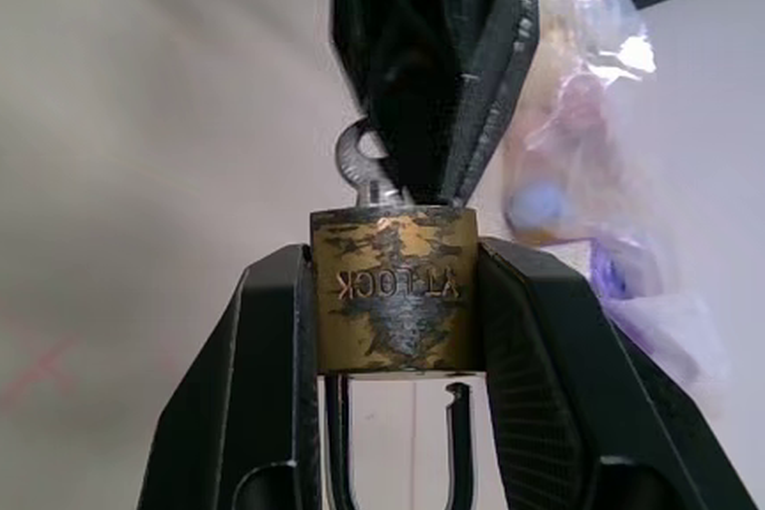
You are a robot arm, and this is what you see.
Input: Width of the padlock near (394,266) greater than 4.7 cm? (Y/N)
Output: N.
